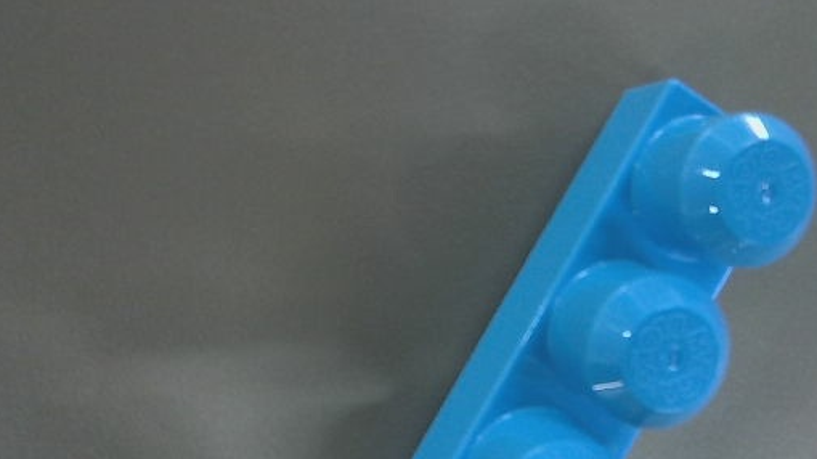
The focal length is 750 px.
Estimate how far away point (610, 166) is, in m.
0.15
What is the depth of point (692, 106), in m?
0.15
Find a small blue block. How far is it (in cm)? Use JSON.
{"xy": [602, 347], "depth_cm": 13.1}
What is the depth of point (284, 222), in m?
0.15
